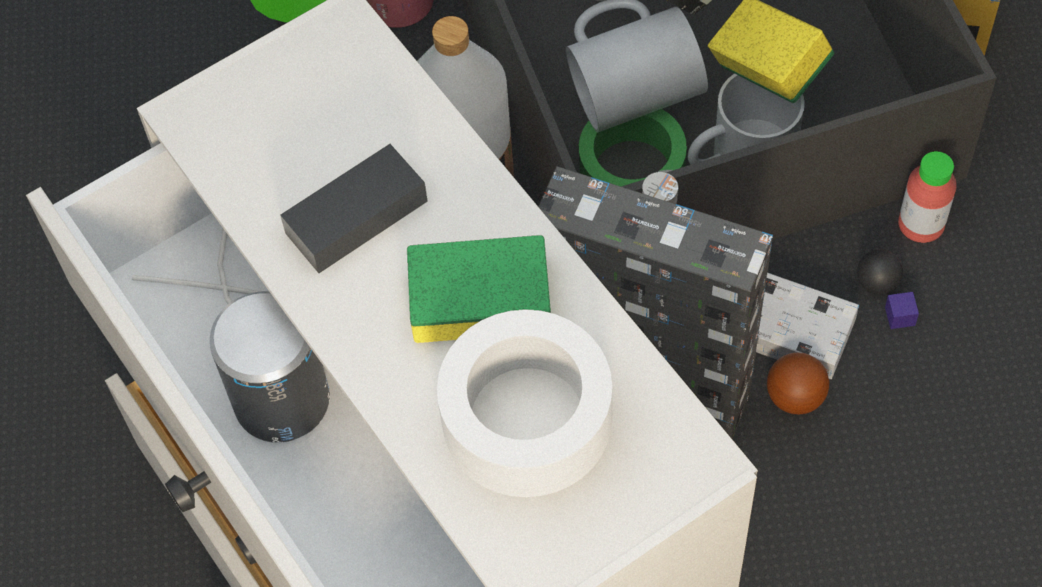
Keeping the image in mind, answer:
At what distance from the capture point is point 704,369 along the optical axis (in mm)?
1682

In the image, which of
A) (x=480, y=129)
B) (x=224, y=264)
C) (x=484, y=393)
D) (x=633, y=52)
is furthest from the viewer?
(x=633, y=52)

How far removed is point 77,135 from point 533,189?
18.49 inches

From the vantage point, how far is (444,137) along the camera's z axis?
4.695 feet

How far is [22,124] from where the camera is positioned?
1.996 metres

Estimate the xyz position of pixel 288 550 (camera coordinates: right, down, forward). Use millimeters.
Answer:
(-154, 170, 1289)

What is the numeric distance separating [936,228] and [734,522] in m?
0.626

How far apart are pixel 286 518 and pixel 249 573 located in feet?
0.555

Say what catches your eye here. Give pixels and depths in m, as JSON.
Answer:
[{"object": "can", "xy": [268, 369], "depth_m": 1.382}, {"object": "cube", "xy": [901, 310], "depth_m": 1.826}]

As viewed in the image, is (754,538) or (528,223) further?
(754,538)

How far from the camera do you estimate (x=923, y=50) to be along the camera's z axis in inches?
75.04

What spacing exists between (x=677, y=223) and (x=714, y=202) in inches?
9.17

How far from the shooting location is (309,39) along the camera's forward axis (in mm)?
1479

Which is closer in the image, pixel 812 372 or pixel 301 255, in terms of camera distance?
pixel 301 255

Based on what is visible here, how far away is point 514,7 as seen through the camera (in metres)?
2.040

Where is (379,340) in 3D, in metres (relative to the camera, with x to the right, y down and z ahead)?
(-0.098, 0.033, 1.352)

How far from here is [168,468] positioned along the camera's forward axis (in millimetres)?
1644

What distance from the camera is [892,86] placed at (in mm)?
1974
